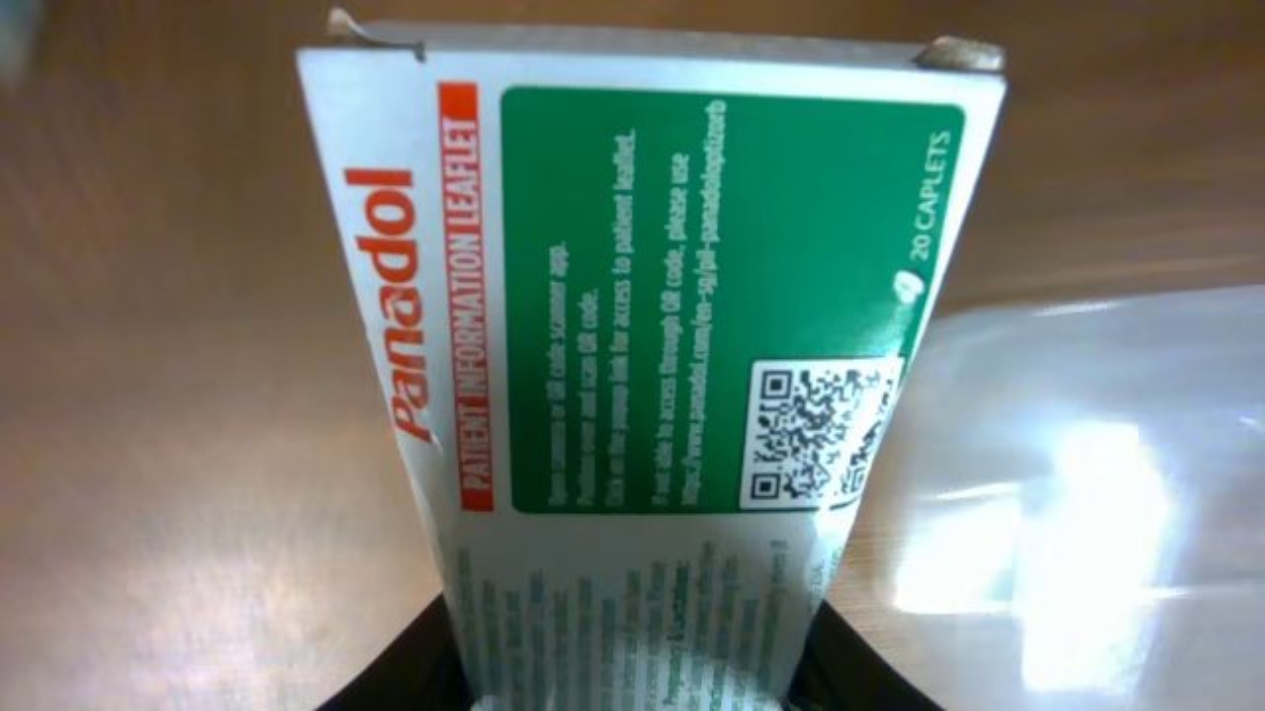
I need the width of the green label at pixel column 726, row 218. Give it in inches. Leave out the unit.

1.4

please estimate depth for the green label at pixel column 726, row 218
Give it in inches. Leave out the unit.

2.0

